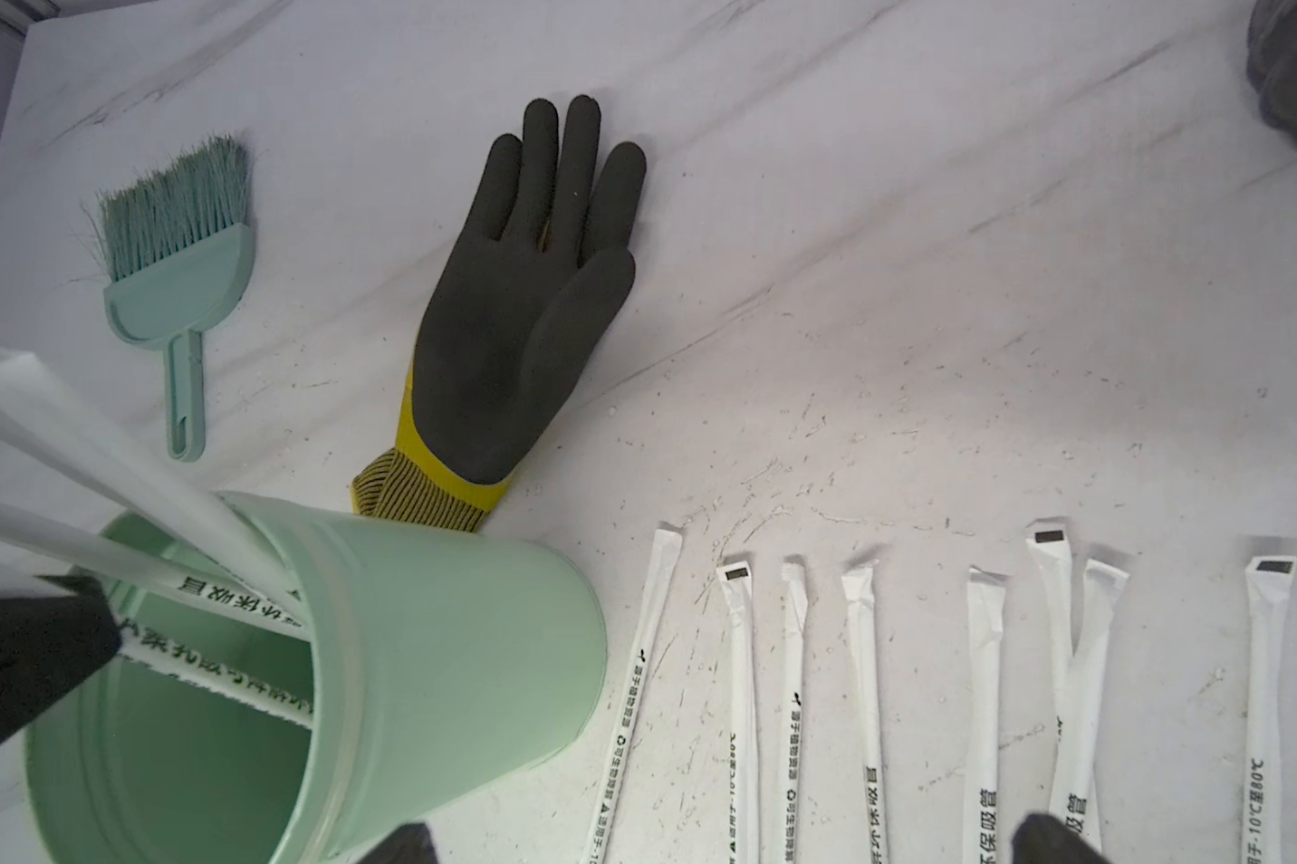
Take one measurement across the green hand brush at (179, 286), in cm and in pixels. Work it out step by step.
Actual span ≈ 19.6 cm
Edges: (171, 164), (192, 460)
Apparent span = sqrt((192 - 171)^2 + (460 - 164)^2) = 297 px
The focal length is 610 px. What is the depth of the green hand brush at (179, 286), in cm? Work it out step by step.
Distance = focal length * actual span / apparent span = 610 * 19.6 / 297 = 40.3 cm
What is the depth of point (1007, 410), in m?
0.262
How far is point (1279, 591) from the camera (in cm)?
22.6
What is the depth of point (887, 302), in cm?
28.2
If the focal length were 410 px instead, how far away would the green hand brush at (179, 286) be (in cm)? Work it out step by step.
Distance = focal length * actual span / apparent span = 410 * 19.6 / 297 = 27.1 cm
